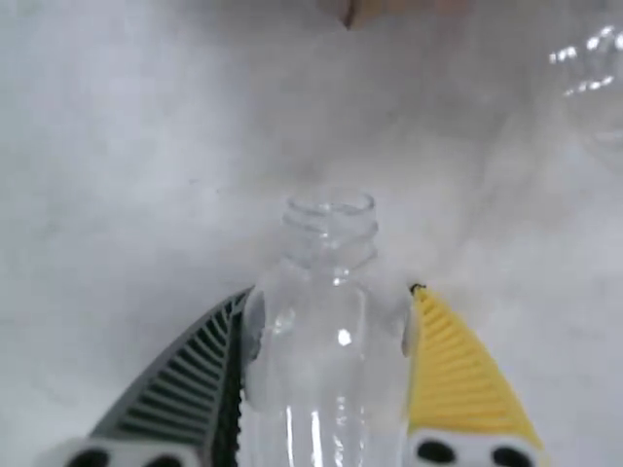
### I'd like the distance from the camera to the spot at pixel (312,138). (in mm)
Maybe 118 millimeters.

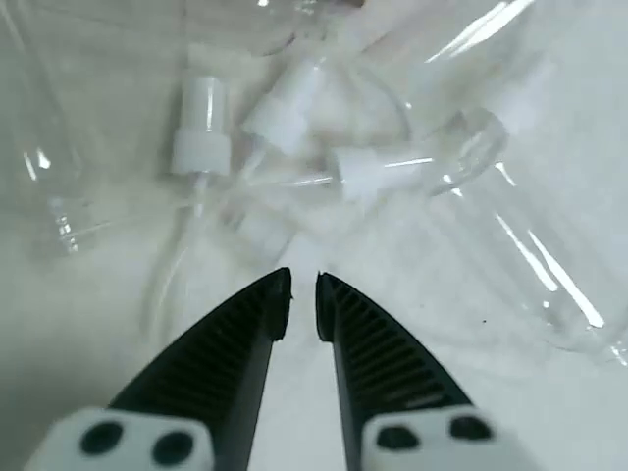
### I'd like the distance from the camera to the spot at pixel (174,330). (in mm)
Maybe 206 millimeters.

